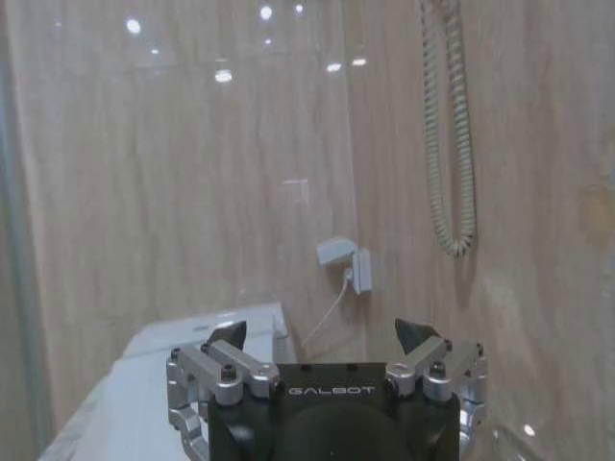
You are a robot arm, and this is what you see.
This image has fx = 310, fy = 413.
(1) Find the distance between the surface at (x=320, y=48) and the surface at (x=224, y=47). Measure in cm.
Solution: 27.5
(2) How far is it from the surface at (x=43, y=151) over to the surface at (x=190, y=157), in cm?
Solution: 40.0
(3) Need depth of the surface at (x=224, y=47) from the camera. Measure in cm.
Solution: 88.1
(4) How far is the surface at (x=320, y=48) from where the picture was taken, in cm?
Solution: 89.6
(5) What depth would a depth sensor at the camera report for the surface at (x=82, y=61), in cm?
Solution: 85.7
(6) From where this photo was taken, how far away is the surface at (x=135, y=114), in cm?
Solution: 86.9
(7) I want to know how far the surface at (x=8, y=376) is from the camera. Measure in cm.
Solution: 82.8
